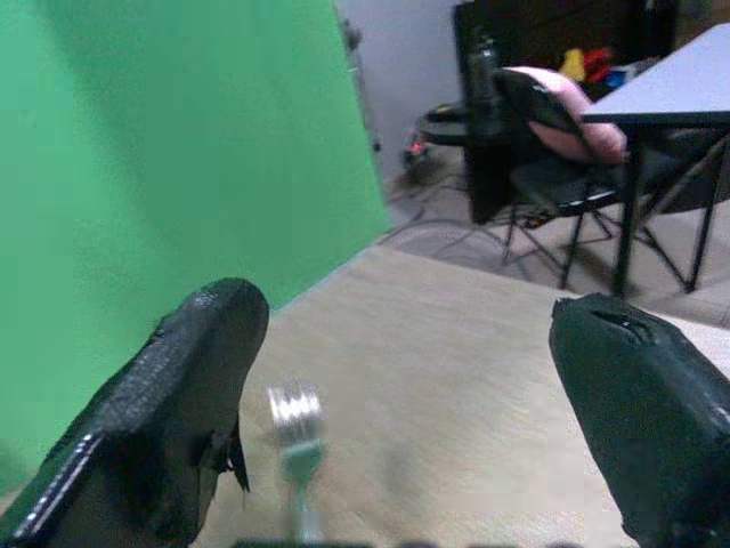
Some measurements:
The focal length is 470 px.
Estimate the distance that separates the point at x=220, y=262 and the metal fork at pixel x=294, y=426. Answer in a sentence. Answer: The 3D distance between the point at x=220, y=262 and the metal fork at pixel x=294, y=426 comes to 15.0 cm.
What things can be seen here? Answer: There are two dark gripper fingers, a fork, a green panel, a pale tabletop, a folding chair with something pink on it, and another table.
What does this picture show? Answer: A robot gripper's two dark fingers are held over a pale wooden surface beside a green panel, with a cluttered room behind.
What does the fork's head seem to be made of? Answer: Shiny metal.
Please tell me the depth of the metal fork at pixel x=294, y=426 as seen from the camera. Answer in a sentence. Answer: From where the picture was taken, the metal fork at pixel x=294, y=426 is about 30.9 cm away.
